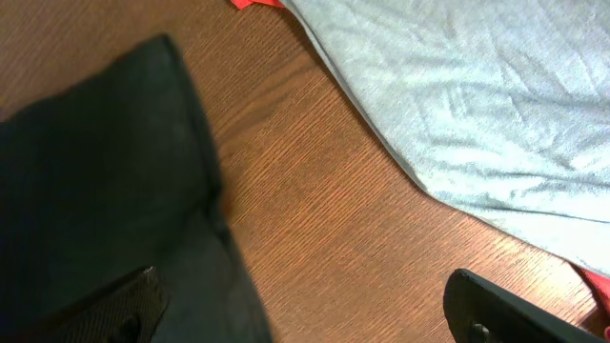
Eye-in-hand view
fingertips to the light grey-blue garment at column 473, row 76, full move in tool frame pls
Right 11.4 centimeters, up 4.3 centimeters and forward 14.3 centimeters.

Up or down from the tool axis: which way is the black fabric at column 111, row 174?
Down.

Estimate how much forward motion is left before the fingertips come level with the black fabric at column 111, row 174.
15.5 centimeters.

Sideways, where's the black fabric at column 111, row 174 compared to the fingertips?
Left 15.8 centimeters.

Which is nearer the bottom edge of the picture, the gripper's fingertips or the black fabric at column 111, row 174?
The gripper's fingertips.

